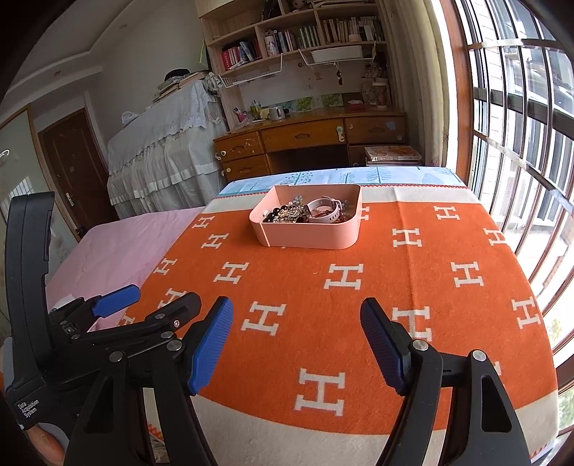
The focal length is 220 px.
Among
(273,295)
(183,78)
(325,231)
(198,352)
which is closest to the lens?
(198,352)

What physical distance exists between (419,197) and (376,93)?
1.098 m

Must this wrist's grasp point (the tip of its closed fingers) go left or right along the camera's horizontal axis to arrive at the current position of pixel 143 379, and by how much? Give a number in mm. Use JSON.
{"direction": "left", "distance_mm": 60}

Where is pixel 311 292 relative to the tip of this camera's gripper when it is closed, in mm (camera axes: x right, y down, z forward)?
(18, 22, 146)

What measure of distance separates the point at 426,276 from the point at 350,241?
12.3 centimetres

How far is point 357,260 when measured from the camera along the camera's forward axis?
301 millimetres

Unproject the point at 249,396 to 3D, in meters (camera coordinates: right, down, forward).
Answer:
(-0.048, 0.154, 0.184)

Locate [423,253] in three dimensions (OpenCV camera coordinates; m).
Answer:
(0.182, 0.011, 0.278)

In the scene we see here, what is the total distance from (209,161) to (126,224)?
71.8 cm

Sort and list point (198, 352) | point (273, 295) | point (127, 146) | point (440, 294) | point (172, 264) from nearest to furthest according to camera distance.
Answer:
point (198, 352) → point (440, 294) → point (273, 295) → point (172, 264) → point (127, 146)

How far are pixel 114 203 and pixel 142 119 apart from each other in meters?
0.983

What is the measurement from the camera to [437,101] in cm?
50.6

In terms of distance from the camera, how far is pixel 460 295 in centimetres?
21.1

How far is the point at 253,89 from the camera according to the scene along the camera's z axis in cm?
142.4

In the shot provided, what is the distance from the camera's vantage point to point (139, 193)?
5.023ft

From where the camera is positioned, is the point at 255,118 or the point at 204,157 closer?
the point at 204,157

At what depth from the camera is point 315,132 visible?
3.648 feet

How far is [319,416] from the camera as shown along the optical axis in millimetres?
157

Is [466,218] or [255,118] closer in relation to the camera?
[466,218]

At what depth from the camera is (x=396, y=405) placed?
147 millimetres

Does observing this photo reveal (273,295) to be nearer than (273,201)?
Yes

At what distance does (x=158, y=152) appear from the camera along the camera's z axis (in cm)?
133.9

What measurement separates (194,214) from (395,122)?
3.617 feet

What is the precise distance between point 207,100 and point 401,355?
172.7 centimetres

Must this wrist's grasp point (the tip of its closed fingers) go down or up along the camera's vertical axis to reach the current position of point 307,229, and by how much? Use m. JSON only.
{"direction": "up", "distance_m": 0.061}

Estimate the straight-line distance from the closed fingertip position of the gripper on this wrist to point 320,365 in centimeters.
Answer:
11.1

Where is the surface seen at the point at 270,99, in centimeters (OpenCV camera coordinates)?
(-21.1, -117.9, 147.4)
